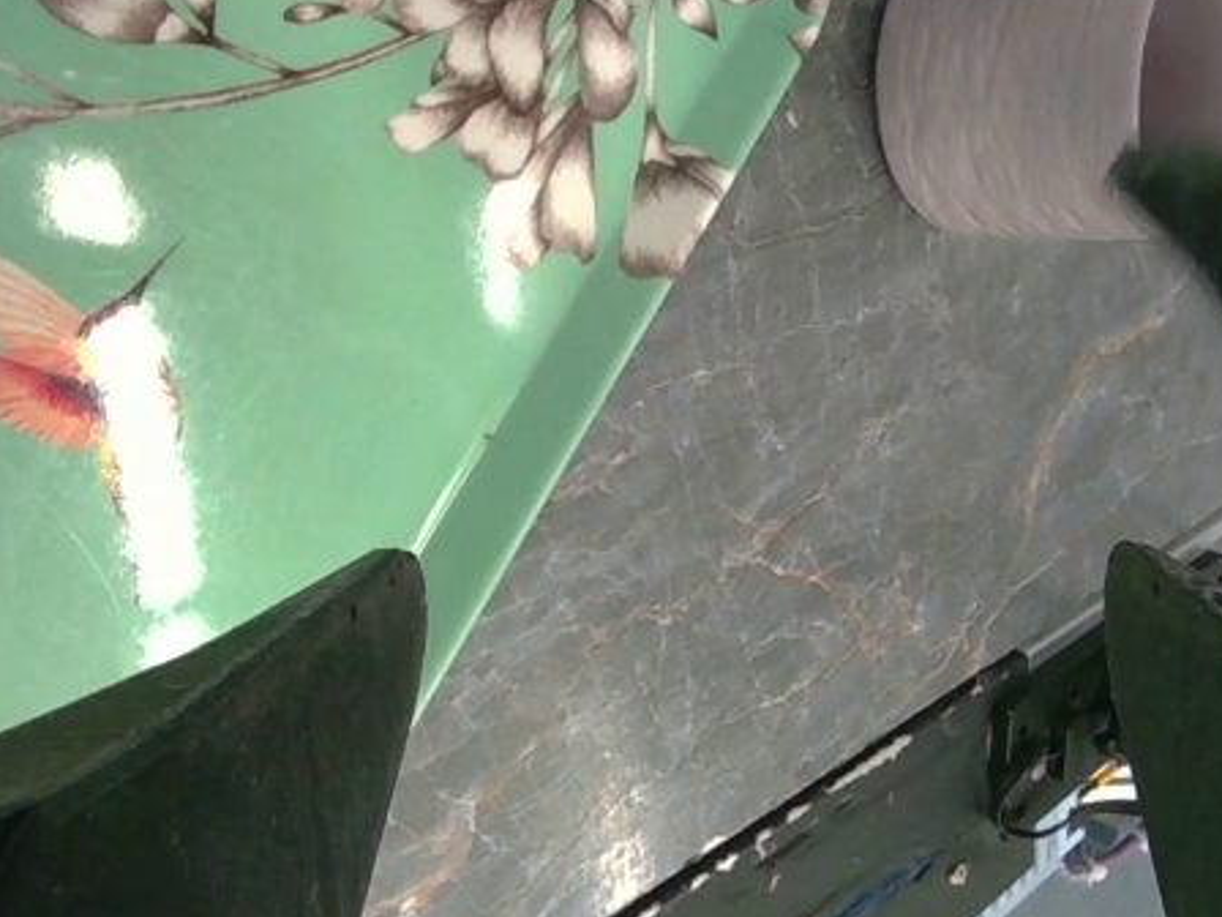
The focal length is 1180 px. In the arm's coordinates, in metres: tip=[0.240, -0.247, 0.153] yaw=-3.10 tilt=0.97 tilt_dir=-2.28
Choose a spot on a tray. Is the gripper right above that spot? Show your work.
Tray: pixel (189, 105)
Going straight down, the gripper lands at: (292, 405)
Gap right in the image ≈ -0.014 m
Gap up in the image ≈ 0.061 m
Image right, in the arm's axes = (cos(yaw), sin(yaw)) = (cos(-3.10), sin(-3.10)) = (-0.999, -0.042)
Image up, in the arm's axes = (-sin(yaw), cos(yaw)) = (0.042, -0.999)
Move = gap right × image right + gap up × image up = -0.014 × (-0.999, -0.042) + 0.061 × (0.042, -0.999) = (0.017, -0.060) m
New position = tip + move = (0.240, -0.247) + (0.017, -0.060) = (0.257, -0.307) m
Distance to move = √(0.017² + (-0.060)²) = 0.062 m
Lined up (within 0.02 m)? 0.062 ≥ 0.02, so no
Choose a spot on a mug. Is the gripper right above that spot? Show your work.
Mug: pixel (1081, 36)
Going straight down, the gripper lands at: (292, 405)
Gap right in the image ≈ 0.192 m
Gap up in the image ≈ 0.079 m
Image right, in the arm's axes = (cos(yaw), sin(yaw)) = (cos(-3.10), sin(-3.10)) = (-0.999, -0.042)
Image up, in the arm's axes = (-sin(yaw), cos(yaw)) = (0.042, -0.999)
Move = gap right × image right + gap up × image up = 0.192 × (-0.999, -0.042) + 0.079 × (0.042, -0.999) = (-0.188, -0.087) m
New position = tip + move = (0.240, -0.247) + (-0.188, -0.087) = (0.052, -0.334) m
Distance to move = √((-0.188)² + (-0.087)²) = 0.207 m
Lined up (within 0.02 m)? 0.207 ≥ 0.02, so no
